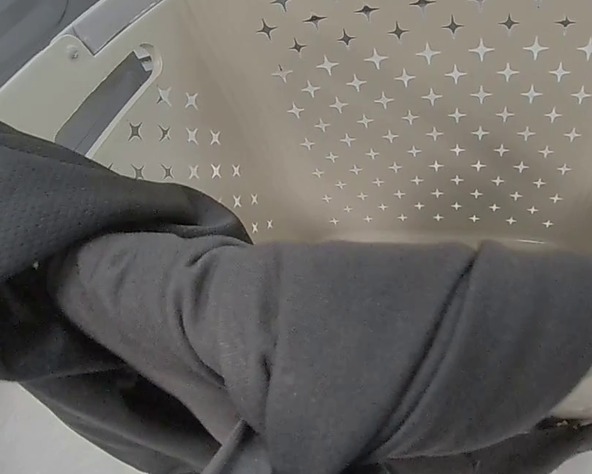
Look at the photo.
Say which is nearer to the lens: point (349,132) or point (148,85). That's point (148,85).
What's the distance from my viewpoint to point (574,209) (cm)? The camera is 32 centimeters from point (574,209).
Measure how far point (106,73) and point (349,132) are from each other. I need it in cm. Close to 21 centimeters.
Quick one: how much further out is point (238,9) than point (60,114) (cm)? I'd say 7 centimeters.
Which has the lower depth value, point (106,73) or point (311,34)? That's point (106,73).
What's the 3D distance point (238,9) to point (60,114) (cm)? It comes to 16 centimeters.
